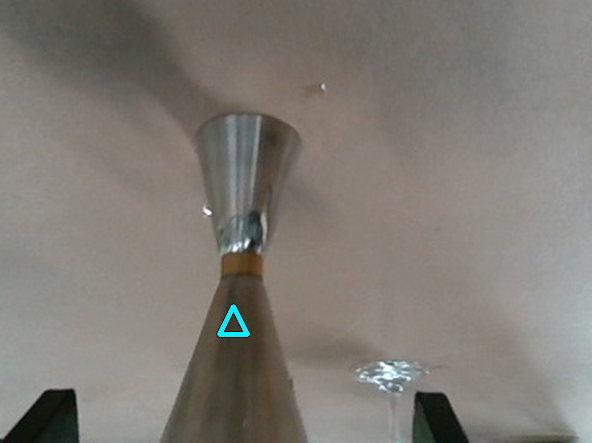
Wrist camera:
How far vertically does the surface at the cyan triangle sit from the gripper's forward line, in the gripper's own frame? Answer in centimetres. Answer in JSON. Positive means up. {"up_cm": 2.0}
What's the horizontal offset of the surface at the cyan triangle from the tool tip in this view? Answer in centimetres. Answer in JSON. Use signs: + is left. {"left_cm": 0.5}
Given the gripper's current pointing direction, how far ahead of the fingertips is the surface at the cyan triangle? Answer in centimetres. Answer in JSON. {"answer_cm": 3.6}
